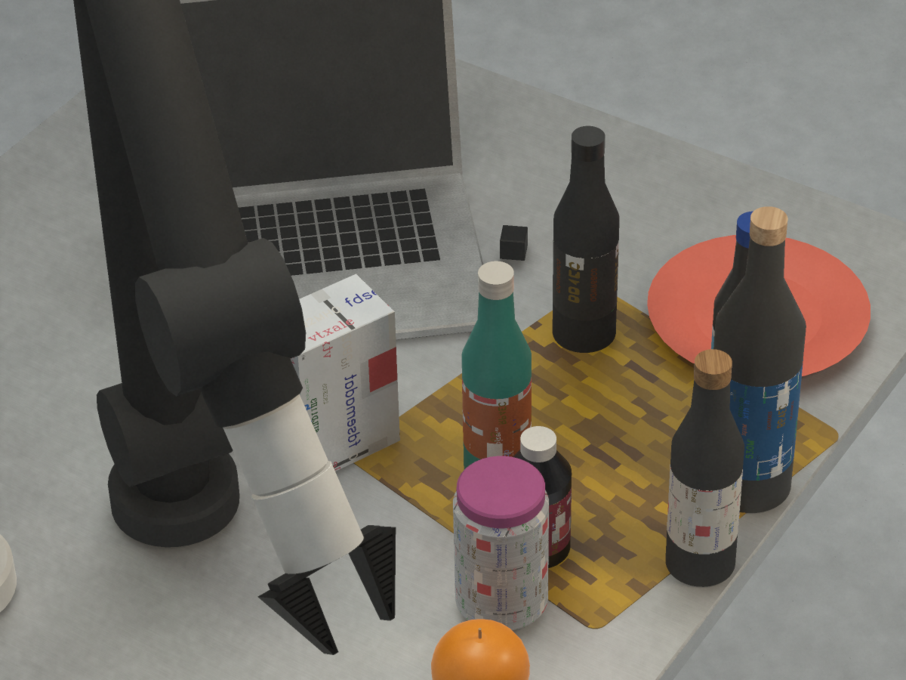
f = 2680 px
Prompt: Distance of the bottle seen at 586,251 from the lens?
Response: about 242 cm

Prompt: Looking at this photo, what's the depth of the jar seen at 501,542?
Response: about 216 cm

Prompt: Which of pixel 194,382 and pixel 713,487 is at the front, depth-wise?
Response: pixel 194,382

Prompt: In terms of depth, which comes first from the camera: pixel 511,679 or pixel 94,233?
Response: pixel 511,679

